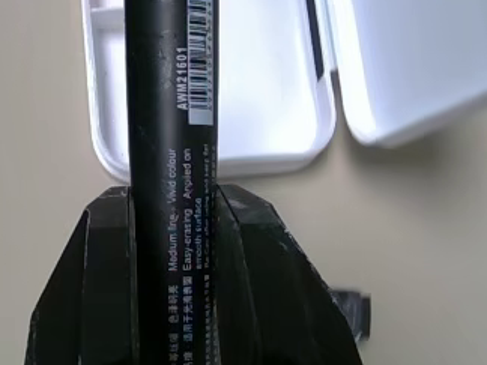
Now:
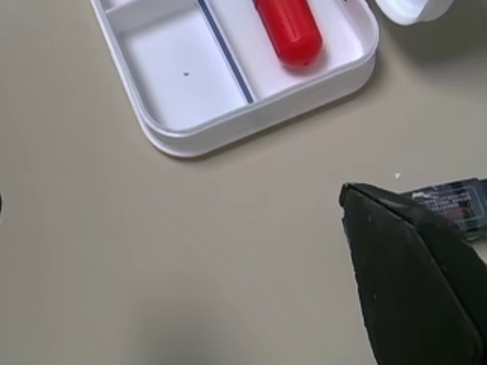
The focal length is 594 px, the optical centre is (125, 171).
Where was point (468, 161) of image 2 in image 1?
[362, 267]
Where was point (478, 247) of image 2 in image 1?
hidden
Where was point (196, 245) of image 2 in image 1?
hidden
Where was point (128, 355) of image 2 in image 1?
[22, 352]
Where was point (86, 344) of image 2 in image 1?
out of view
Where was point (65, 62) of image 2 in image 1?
[37, 43]
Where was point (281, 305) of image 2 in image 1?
hidden
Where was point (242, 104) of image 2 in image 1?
hidden
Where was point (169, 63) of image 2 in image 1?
hidden
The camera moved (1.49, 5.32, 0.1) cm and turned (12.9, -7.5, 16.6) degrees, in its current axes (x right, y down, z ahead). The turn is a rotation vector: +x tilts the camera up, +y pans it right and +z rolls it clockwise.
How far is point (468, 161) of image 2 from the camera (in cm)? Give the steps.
Same point in image 1: (362, 267)
Lens distortion: small
Without the rotation = (362, 267) rotated by (-12.9, 7.5, -16.6) degrees = (514, 327)
Shift in y = 327 - 161 = 166 px
Pixels from centre = 327 - 171 = 156 px
Depth = (focal length × move down - pixels from centre × move ahead) / shift = (594 × 5.32 - 156 × 0.1) / 166 = (3160.08 - 15.6) / 166 = 3144.48 / 166 = 18.9 cm
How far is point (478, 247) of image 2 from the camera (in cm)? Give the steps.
Same point in image 1: hidden, so can't triangulate
Depth ≈ 17.9 cm
